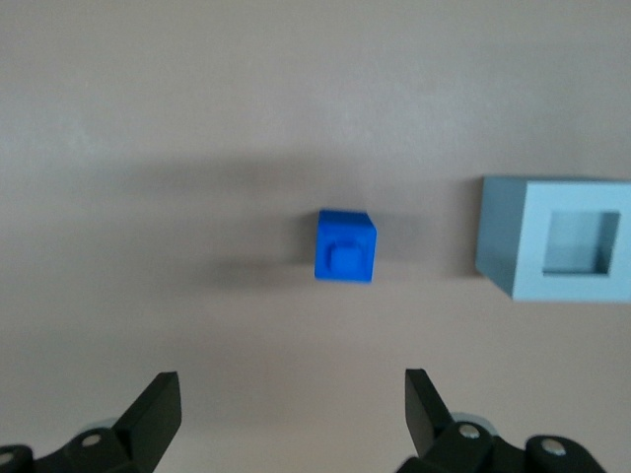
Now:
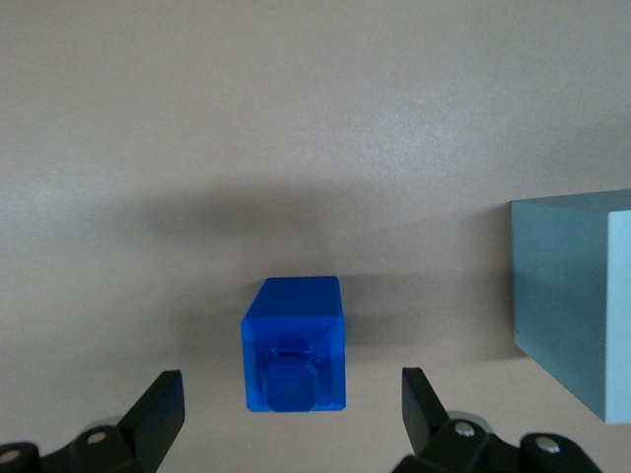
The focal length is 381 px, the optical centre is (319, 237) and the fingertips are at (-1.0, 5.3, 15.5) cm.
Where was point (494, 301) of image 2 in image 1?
[465, 237]
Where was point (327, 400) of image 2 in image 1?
[364, 272]
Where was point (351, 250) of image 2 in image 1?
[378, 197]
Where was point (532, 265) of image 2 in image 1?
[490, 216]
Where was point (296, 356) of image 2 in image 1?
[349, 247]
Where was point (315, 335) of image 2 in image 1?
[361, 236]
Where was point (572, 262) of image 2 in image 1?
[508, 212]
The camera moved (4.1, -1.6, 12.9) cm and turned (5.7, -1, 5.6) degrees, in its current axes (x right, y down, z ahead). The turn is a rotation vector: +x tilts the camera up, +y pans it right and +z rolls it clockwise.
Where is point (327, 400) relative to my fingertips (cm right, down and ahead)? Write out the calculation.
Match in image 1: (364, 272)
Lens distortion: small
Corrected for the turn = (364, 272) rotated by (-5.7, 1, -5.6) degrees = (377, 306)
Disparity in y = 306 - 400 = -94 px
Pixels from centre = 306 - 237 = 69 px
Depth = (focal length * move down - pixels from centre * move ahead) / disparity = (381 * (-1.6) - 69 * 12.9) / (-94) = (-609.6 - 890.1) / (-94) = -1499.7 / (-94) = 16.0 cm
Right of the camera = (x - centre x) * depth / focal length = (327 - 319) * 16.0 / 381 = 0.3 cm
Down from the camera = (y - centre y) * depth / focal length = (400 - 237) * 16.0 / 381 = 6.8 cm
From the fingertips = (right, down, depth) - fingertips = (0.3, 6.8, 16.0) - (-1.0, 5.3, 15.5) = (1.3, 1.5, 0.5) cm
Between the fingers? maybe
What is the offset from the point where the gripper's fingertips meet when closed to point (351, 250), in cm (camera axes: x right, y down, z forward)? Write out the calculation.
Match in image 1: (378, 197)
Lens distortion: small
Corrected for the turn = (378, 197) rotated by (-5.7, 1, -5.6) degrees = (382, 229)
Disparity in x = 382 - 351 = 31 px
Pixels from centre = 382 - 319 = 63 px
Depth = (focal length * move right - pixels from centre * move ahead) / disparity = (381 * 4.1 - 63 * 12.9) / 31 = (1562.1 - 812.7) / 31 = 749.4 / 31 = 24.2 cm
Right of the camera = (x - centre x) * depth / focal length = (351 - 319) * 24.2 / 381 = 2.0 cm
Down from the camera = (y - centre y) * depth / focal length = (250 - 237) * 24.2 / 381 = 0.8 cm
From the fingertips = (right, down, depth) - fingertips = (2.0, 0.8, 24.2) - (-1.0, 5.3, 15.5) = (3.0, -4.5, 8.7) cm
Between the fingers? no
